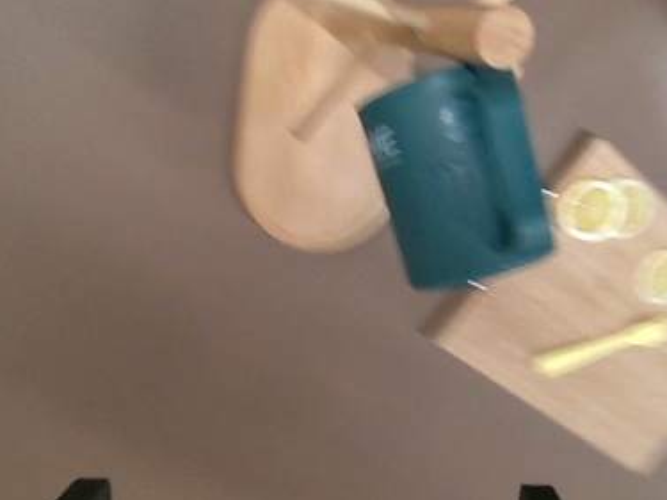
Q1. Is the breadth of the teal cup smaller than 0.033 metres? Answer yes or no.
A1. no

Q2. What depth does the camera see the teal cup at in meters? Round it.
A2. 0.31

